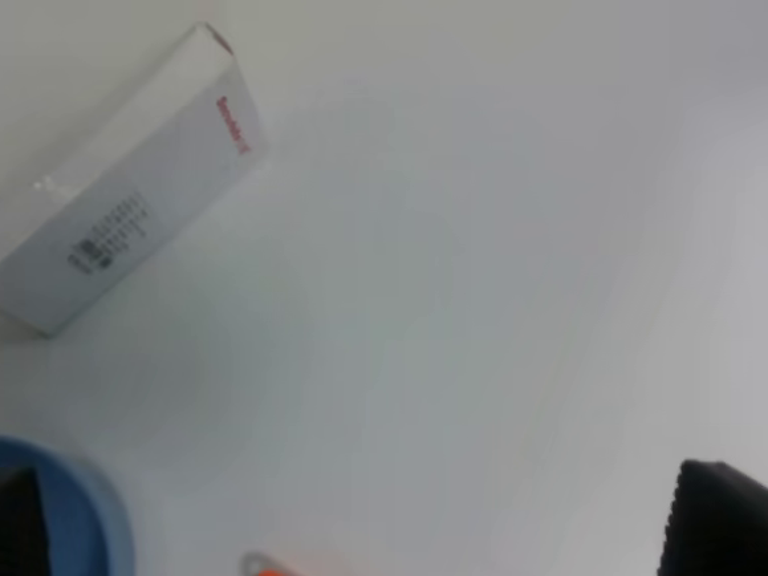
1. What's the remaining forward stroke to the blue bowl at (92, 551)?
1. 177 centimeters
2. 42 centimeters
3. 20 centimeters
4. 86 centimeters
3. 20 centimeters
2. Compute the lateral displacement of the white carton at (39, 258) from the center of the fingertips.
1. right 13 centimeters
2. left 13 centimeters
2. left 13 centimeters
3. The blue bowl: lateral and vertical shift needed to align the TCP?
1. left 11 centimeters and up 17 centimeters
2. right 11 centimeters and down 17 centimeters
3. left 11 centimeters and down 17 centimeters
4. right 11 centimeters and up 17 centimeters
3. left 11 centimeters and down 17 centimeters
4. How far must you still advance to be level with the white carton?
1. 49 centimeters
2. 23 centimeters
2. 23 centimeters
